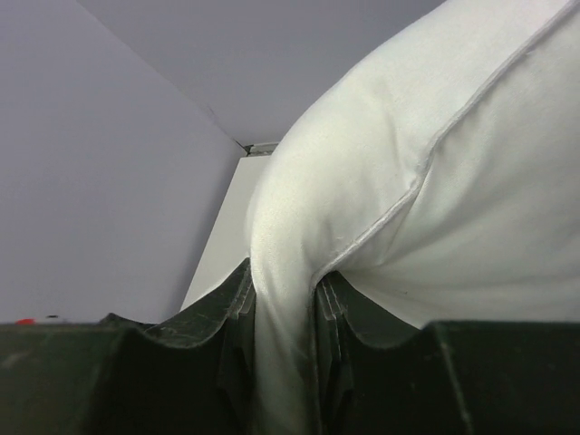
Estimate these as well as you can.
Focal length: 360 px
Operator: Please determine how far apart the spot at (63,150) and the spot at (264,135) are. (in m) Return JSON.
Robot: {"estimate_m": 0.492}
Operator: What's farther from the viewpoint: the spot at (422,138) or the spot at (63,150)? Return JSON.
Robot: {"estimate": "spot at (63,150)"}
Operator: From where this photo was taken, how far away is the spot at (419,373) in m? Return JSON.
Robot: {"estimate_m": 0.038}
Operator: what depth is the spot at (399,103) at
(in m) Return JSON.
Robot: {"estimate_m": 0.123}
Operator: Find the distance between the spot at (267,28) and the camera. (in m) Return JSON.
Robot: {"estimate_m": 0.649}
